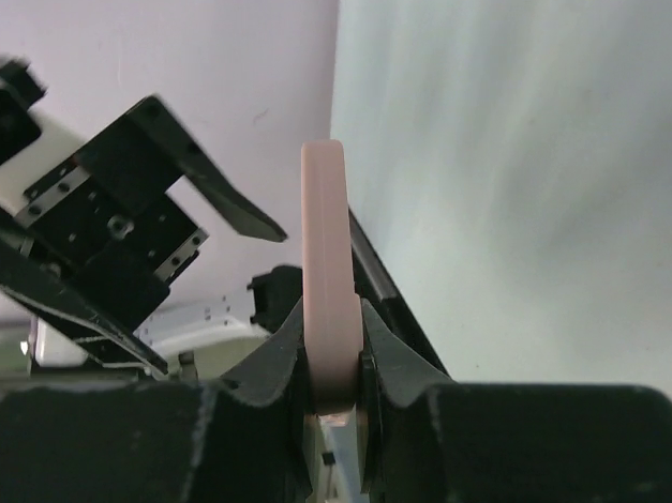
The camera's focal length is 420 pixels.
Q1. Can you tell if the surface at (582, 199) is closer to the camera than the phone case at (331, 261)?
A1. No

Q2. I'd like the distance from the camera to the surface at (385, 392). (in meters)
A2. 0.066

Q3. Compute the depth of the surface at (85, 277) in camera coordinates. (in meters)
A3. 0.251

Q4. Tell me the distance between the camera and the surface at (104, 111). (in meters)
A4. 0.660

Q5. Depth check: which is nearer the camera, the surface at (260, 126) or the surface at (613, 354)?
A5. surface at (613, 354)

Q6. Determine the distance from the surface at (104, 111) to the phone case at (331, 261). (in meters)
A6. 0.702

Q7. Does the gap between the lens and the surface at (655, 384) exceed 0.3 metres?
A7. No

